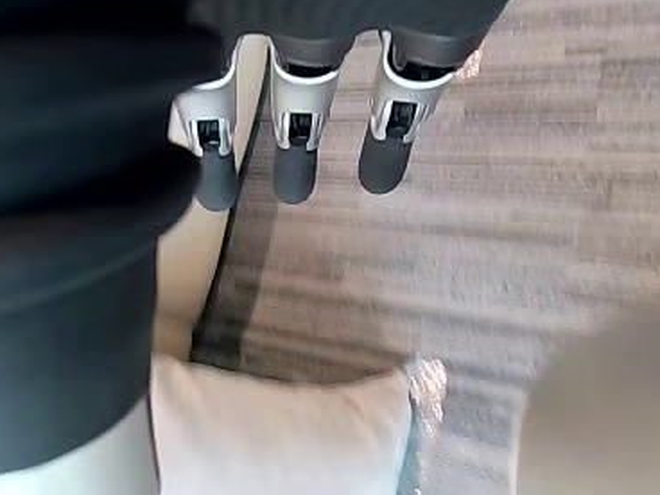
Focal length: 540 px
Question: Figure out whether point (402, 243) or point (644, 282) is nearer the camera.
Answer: point (644, 282)

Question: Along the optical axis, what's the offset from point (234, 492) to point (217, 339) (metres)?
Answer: 0.280

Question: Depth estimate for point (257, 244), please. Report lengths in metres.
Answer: 0.713

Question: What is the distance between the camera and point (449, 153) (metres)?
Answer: 0.641

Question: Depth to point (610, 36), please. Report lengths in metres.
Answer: 0.603

